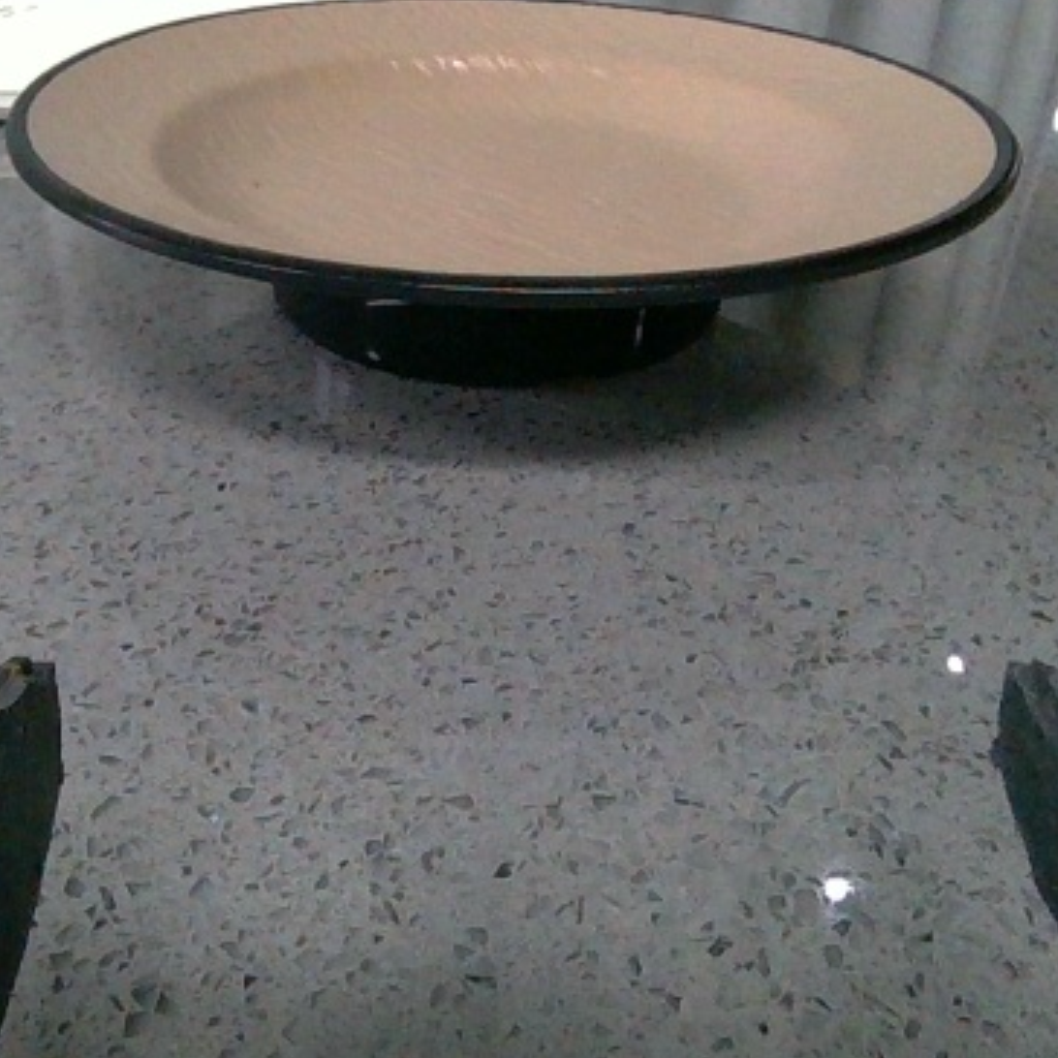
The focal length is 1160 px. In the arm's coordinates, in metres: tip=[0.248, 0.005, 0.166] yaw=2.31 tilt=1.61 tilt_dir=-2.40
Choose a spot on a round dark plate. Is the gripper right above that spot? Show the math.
Round dark plate: at (513, 132)
Spot straight below the gripper: (497, 1052)
Error right in the image ≈ 0.019 m
Error up in the image ≈ 0.256 m
Image right, in the arm's axes = (cos(yaw), sin(yaw)) = (cos(2.31), sin(2.31)) = (-0.674, 0.739)
Image up, in the arm's axes = (-sin(yaw), cos(yaw)) = (-0.739, -0.674)
Move = error right × image right + error up × image up = 0.019 × (-0.674, 0.739) + 0.256 × (-0.739, -0.674) = (-0.202, -0.159) m
New position = tip + move = (0.248, 0.005) + (-0.202, -0.159) = (0.046, -0.154) m
Distance to move = √((-0.202)² + (-0.159)²) = 0.257 m
Lined up (within 0.02 m)? 0.257 ≥ 0.02, so no
